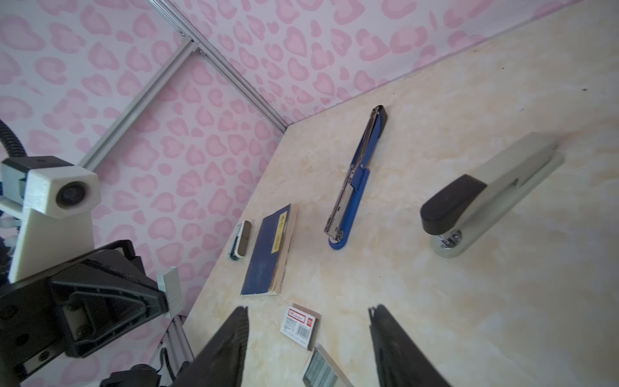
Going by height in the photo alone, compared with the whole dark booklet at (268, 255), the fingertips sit lower.
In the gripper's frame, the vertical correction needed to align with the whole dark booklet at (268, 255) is 24.0 cm down.
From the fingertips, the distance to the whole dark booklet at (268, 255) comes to 39.9 cm.
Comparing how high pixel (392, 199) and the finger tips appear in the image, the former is higher.
